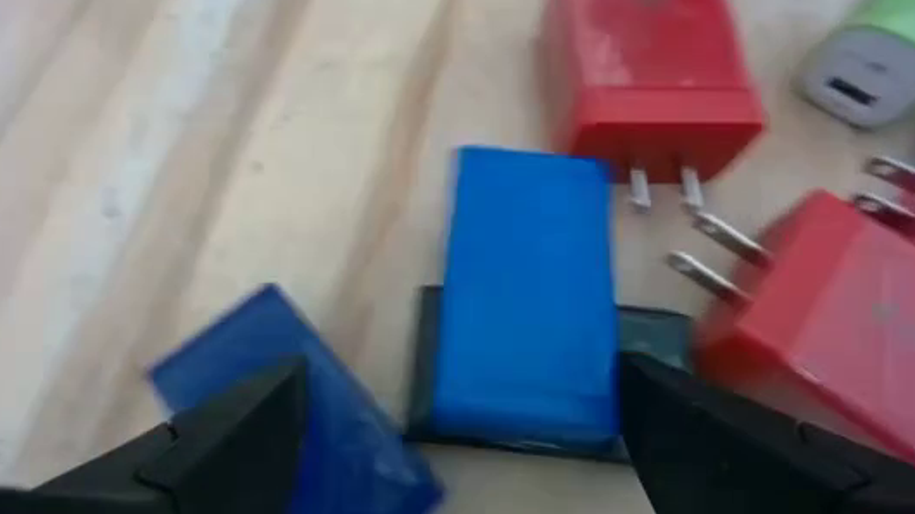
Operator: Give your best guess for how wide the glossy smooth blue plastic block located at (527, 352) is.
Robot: 33 millimetres
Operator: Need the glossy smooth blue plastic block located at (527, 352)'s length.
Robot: 61 millimetres
